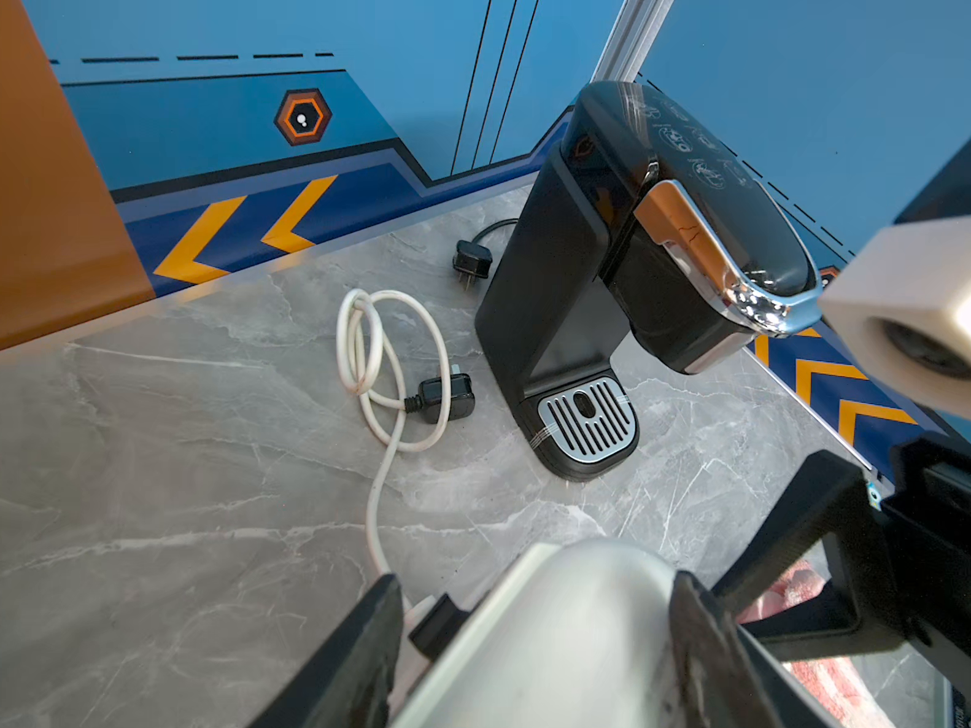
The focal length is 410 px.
> If the gripper must move away from the black plug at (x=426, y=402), should it shift right or left in this view? Answer in JSON.
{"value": "right"}
> Poking the black coffee machine at (x=656, y=243) so it moves toward the image's vertical centre line: right or left side? Answer in JSON.
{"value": "right"}
